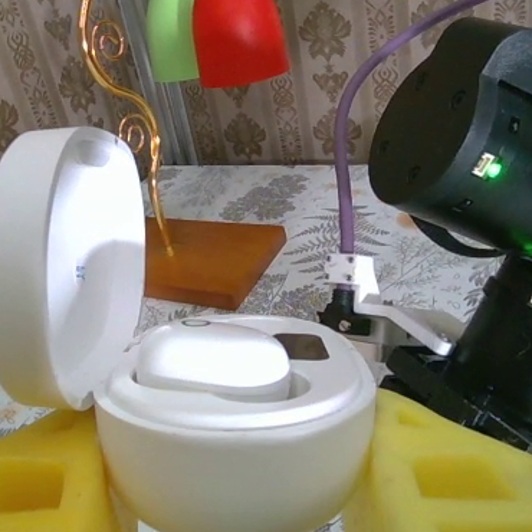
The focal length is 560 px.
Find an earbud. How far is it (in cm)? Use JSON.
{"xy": [227, 360], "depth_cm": 7.1}
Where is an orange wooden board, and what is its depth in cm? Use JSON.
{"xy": [220, 259], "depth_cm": 54.1}
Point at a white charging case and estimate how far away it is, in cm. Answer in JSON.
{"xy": [214, 468], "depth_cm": 6.2}
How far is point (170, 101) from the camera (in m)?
0.854
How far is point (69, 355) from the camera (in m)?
0.078
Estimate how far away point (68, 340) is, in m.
0.080
